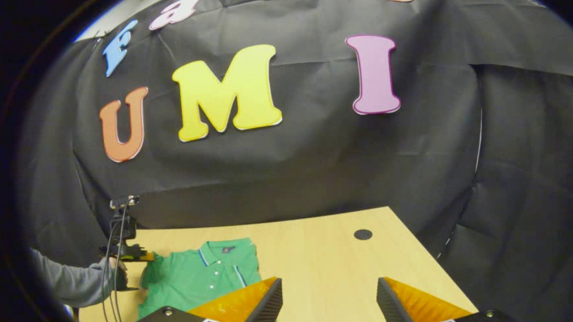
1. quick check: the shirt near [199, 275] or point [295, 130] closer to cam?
Looks like the shirt near [199, 275].
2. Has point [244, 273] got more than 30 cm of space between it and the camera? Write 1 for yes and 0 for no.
1
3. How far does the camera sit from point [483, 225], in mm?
About 541 mm.
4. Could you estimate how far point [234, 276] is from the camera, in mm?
I'd estimate 458 mm.
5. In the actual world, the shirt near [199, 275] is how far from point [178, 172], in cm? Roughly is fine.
It's about 40 cm.
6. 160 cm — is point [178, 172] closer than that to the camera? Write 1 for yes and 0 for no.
1
